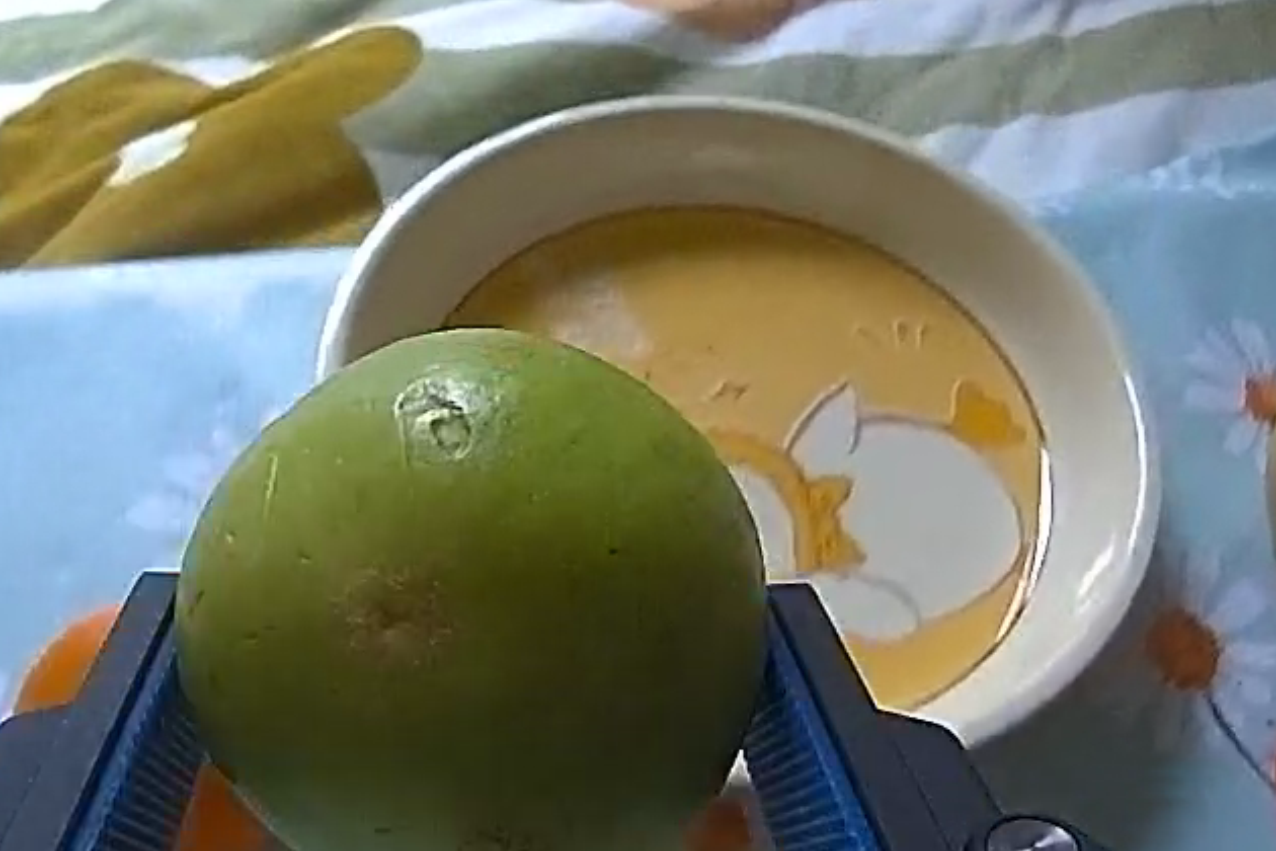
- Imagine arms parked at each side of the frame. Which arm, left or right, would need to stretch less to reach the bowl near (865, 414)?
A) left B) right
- B)
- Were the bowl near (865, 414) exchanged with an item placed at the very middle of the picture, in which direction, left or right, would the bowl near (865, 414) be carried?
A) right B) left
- B)
